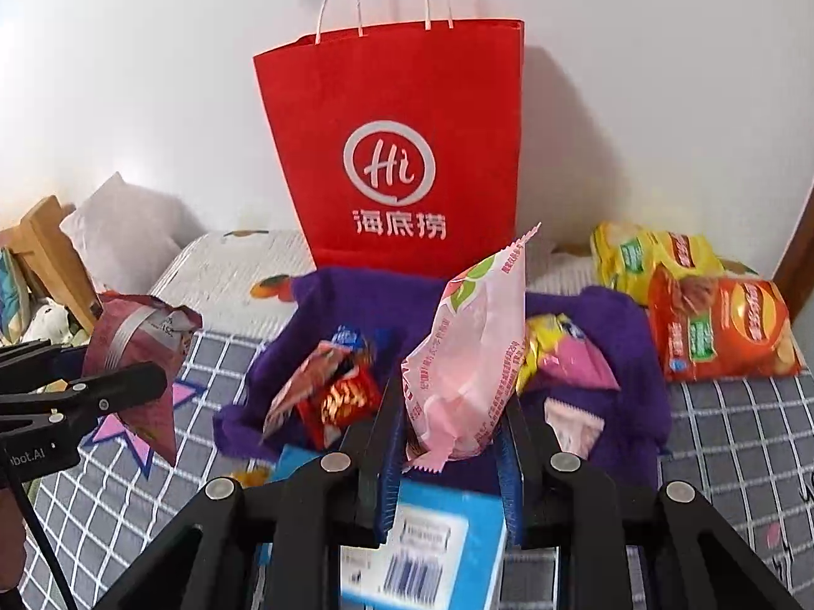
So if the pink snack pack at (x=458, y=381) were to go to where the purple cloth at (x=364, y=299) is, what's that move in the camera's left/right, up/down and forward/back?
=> 9cm left, then 2cm up, then 29cm forward
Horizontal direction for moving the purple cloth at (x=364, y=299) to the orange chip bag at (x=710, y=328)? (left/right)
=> Right
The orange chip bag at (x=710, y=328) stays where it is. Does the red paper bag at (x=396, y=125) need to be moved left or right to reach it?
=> Right
